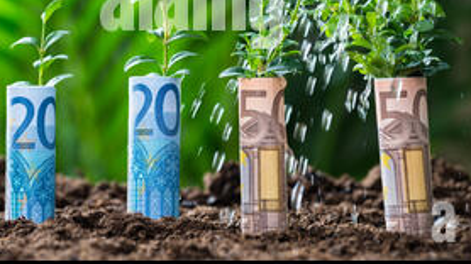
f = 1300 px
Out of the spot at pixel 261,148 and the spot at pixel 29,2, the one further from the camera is the spot at pixel 29,2.
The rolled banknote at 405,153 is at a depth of 62 cm.
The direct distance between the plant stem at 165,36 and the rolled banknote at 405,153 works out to 14 cm.
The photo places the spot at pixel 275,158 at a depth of 63 cm.
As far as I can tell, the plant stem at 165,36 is 68 cm from the camera.
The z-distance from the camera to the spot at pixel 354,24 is 64 cm.
